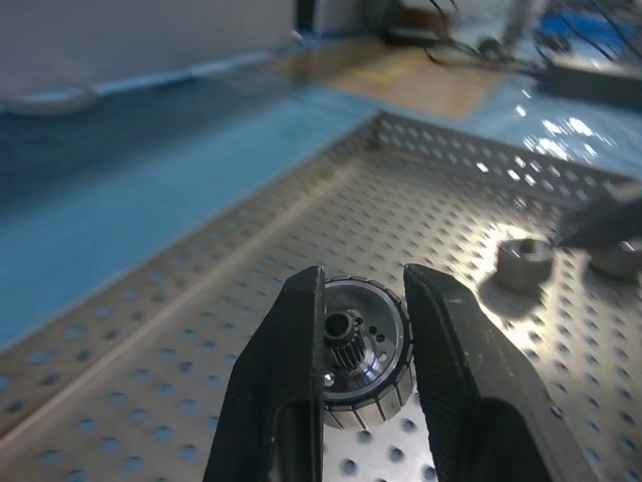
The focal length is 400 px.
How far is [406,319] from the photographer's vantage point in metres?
0.095

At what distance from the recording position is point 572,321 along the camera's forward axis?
0.234 meters

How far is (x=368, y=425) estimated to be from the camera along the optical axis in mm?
90

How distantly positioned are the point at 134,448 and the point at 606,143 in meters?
0.578

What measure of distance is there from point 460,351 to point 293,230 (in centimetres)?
22.9

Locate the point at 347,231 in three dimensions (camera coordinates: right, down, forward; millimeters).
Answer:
(19, -9, 294)

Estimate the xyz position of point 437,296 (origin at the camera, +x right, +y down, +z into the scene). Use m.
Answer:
(0.023, 0.011, 0.079)

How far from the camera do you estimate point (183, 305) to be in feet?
0.722

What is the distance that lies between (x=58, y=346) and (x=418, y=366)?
6.44 inches

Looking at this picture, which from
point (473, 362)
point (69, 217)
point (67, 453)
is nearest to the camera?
point (473, 362)

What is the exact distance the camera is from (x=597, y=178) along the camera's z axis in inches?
13.20

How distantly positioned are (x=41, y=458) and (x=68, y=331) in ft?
0.164

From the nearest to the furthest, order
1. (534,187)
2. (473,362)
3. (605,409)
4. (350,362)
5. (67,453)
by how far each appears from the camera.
(473,362) < (350,362) < (67,453) < (605,409) < (534,187)

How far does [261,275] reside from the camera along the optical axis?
0.809ft

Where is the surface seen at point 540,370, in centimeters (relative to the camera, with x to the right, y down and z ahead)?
(11.6, 6.7, 20.5)

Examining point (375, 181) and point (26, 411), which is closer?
point (26, 411)

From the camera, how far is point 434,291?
8.0 cm

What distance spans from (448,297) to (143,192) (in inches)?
11.42

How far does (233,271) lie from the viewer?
247 mm

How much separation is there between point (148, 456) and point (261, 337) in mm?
122

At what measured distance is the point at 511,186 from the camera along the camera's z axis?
0.366 metres

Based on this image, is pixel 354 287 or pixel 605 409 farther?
pixel 605 409

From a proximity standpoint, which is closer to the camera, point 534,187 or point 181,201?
point 181,201
